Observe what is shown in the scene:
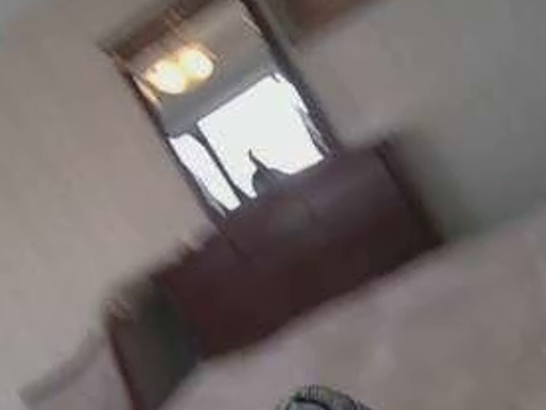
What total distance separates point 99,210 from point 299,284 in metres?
1.197

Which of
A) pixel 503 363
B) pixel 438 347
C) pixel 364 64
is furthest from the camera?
pixel 364 64

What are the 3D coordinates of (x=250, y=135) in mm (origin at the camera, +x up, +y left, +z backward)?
(313, 107, -3630)

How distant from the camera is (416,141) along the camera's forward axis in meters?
3.524

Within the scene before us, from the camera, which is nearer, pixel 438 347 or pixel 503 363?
pixel 503 363

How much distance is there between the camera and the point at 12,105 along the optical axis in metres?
3.862

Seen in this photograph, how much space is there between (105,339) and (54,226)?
0.987 meters

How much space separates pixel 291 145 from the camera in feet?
11.806

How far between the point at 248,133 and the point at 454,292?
240.5cm

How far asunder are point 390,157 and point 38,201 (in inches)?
72.71

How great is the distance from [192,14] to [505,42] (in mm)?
1380

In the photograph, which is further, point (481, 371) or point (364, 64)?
point (364, 64)

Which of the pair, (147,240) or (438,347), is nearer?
(438,347)

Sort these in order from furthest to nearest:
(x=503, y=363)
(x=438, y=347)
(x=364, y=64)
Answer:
1. (x=364, y=64)
2. (x=438, y=347)
3. (x=503, y=363)

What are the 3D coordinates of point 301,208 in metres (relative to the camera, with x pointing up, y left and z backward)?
(-0.021, -0.115, -3.175)

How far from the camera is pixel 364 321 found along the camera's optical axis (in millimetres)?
1421

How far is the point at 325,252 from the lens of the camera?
10.427ft

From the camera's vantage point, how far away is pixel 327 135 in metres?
3.562

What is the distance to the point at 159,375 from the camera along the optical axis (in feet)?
10.956

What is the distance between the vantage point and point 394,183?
3087 mm

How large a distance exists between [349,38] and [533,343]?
2.778m

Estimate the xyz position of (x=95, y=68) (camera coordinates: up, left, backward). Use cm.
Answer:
(64.5, 84.5, -375.7)

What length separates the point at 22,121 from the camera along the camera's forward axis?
386.3cm
